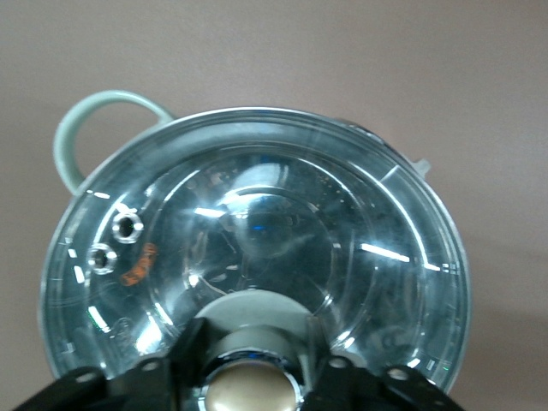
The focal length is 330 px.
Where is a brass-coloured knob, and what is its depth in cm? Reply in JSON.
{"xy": [250, 390], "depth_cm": 12.5}
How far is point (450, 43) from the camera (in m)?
0.294
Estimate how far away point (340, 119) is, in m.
0.304
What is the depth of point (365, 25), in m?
0.289
